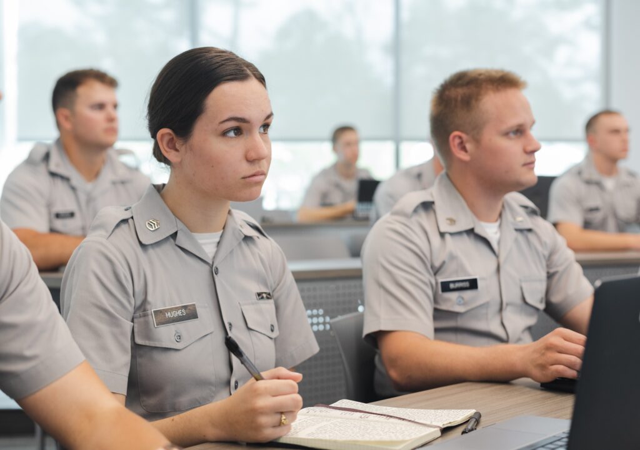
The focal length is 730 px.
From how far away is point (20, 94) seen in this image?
6.99m

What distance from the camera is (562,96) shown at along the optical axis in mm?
8359

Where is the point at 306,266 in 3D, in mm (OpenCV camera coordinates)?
(-50, 155, 2705)

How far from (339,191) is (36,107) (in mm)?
3021

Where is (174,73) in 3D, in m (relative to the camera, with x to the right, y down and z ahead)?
(-0.29, -0.30, 1.47)

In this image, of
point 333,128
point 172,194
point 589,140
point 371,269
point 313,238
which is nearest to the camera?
point 172,194

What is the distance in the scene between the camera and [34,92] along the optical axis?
276 inches

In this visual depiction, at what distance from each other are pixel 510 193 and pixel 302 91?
5.82 metres

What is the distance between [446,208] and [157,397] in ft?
3.05

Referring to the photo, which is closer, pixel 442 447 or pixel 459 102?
pixel 442 447

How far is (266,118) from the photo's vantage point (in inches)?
58.5

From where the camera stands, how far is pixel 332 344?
8.45 ft

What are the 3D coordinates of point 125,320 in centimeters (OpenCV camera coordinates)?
(-36, 18, 137)

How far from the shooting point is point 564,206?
4.44m

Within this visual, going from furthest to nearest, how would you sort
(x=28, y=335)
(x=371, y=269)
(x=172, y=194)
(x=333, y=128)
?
(x=333, y=128)
(x=371, y=269)
(x=172, y=194)
(x=28, y=335)

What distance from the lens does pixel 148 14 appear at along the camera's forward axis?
23.9ft

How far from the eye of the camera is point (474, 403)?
1.35m

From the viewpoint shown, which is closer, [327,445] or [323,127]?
[327,445]

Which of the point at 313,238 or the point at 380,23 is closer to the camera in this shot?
the point at 313,238

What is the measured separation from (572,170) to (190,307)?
3772 mm

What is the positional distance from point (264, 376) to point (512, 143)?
113 centimetres

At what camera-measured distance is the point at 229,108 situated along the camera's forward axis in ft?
4.75

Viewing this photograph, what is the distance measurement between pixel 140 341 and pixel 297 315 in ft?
1.27
